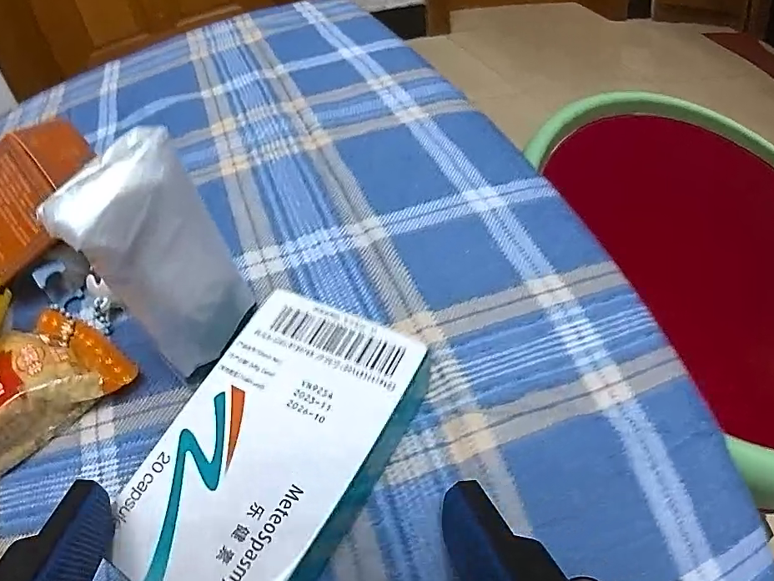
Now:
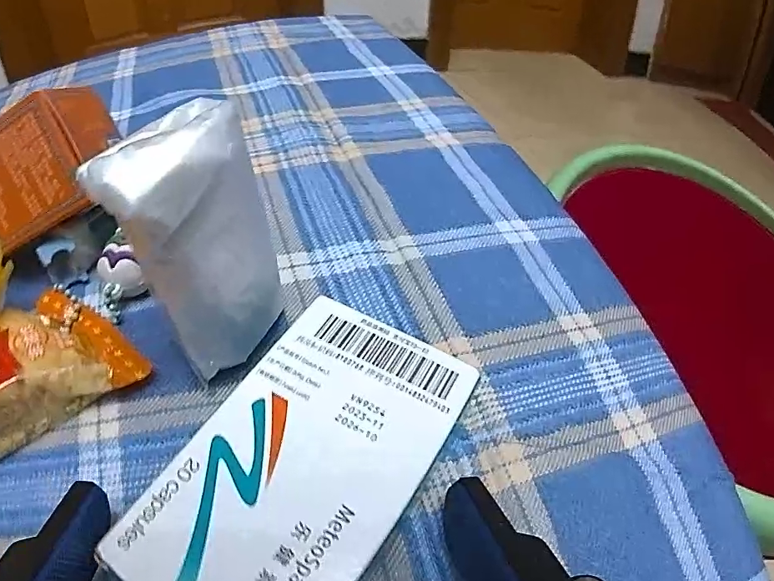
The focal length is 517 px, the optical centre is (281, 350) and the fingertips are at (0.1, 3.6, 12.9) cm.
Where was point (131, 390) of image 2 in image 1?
[123, 393]
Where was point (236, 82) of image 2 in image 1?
[213, 83]
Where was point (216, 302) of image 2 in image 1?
[175, 309]
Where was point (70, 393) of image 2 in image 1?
[68, 401]
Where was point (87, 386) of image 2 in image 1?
[81, 393]
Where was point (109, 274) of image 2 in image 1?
[96, 289]
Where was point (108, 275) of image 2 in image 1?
[96, 291]
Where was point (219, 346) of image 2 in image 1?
[186, 347]
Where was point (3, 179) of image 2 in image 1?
out of view
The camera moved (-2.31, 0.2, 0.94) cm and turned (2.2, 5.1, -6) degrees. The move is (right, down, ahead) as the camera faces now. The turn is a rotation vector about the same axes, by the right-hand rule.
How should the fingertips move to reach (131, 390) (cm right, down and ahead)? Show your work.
Same point in image 1: (123, 393)
Lens distortion: small
Corrected for the turn = (123, 393) rotated by (-2.2, -5.1, 6) degrees = (66, 395)
Parallax in x = 66 - 131 = -65 px
Pixels from centre = 66 - 281 = -215 px
Depth = (focal length * move right - pixels from centre * move ahead) / parallax = (517 * (-2.31) - (-215) * 0.94) / (-65) = (-1194.27 - (-202.1)) / (-65) = -992.17 / (-65) = 15.3 cm
Right of the camera ≈ -4.6 cm
Down from the camera ≈ 1.2 cm
Offset = (right, down, depth) - fingertips = (-4.6, 1.2, 15.3) - (0.1, 3.6, 12.9) = (-4.7, -2.4, 2.4) cm
Would closing now pinch that exact spot? no
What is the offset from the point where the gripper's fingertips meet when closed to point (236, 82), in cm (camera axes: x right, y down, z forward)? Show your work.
Same point in image 1: (213, 83)
Lens distortion: significant, but it mostly cancels in the depth
Corrected for the turn = (213, 83) rotated by (-2.2, -5.1, 6) degrees = (195, 96)
Parallax in x = 195 - 236 = -41 px
Pixels from centre = 195 - 281 = -86 px
Depth = (focal length * move right - pixels from centre * move ahead) / parallax = (517 * (-2.31) - (-86) * 0.94) / (-41) = (-1194.27 - (-80.84)) / (-41) = -1113.43 / (-41) = 27.2 cm
Right of the camera ≈ -2.6 cm
Down from the camera ≈ -15.7 cm
Offset = (right, down, depth) - fingertips = (-2.6, -15.7, 27.2) - (0.1, 3.6, 12.9) = (-2.7, -19.3, 14.3) cm
Would closing now pinch that exact spot? no
